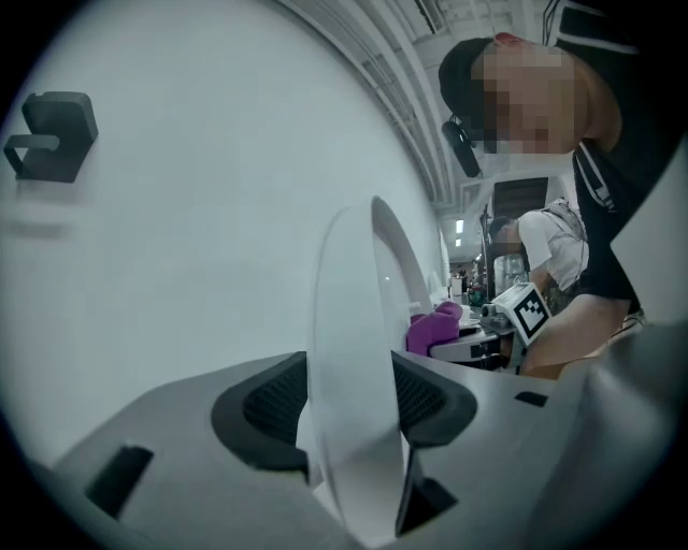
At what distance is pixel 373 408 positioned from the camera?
3.12 inches

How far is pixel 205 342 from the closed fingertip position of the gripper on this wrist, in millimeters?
260

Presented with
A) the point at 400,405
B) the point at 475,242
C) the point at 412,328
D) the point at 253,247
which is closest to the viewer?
the point at 400,405

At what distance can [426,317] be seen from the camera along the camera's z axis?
0.719 ft

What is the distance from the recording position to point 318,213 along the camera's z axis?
441 mm

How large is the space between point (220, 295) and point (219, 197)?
0.18 meters

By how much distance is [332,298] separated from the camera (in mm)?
106

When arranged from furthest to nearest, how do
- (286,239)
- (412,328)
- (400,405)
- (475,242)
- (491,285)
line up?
(475,242) > (491,285) > (286,239) > (412,328) > (400,405)

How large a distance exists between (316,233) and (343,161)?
36.5cm

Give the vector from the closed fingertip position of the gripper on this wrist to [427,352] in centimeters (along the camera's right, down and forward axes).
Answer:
(11.4, 6.1, 10.2)

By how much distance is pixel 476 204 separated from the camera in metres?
3.04

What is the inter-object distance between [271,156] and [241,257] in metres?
0.26

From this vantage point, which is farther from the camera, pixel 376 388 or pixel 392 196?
pixel 392 196

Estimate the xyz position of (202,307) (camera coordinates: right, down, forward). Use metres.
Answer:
(-0.229, 0.052, 0.211)

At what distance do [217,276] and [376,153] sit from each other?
1.07m

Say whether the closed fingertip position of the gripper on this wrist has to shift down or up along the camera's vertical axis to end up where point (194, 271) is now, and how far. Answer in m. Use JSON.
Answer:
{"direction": "up", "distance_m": 0.061}

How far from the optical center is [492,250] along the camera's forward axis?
135.15 inches

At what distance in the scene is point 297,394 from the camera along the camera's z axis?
0.305 feet

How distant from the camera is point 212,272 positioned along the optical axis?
0.23m

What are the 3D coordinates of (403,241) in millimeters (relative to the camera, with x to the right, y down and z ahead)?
(114, -67, 300)

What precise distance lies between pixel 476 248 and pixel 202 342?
679.4 centimetres

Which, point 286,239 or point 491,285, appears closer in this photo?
point 286,239

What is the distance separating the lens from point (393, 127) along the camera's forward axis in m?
1.39

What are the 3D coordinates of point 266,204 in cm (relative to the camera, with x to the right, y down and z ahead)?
(-16.7, -15.3, 31.2)

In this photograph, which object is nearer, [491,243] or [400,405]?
[400,405]

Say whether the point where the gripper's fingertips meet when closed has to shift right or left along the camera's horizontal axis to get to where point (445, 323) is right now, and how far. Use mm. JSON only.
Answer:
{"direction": "right", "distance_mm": 137}

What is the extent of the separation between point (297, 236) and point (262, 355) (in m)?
0.27
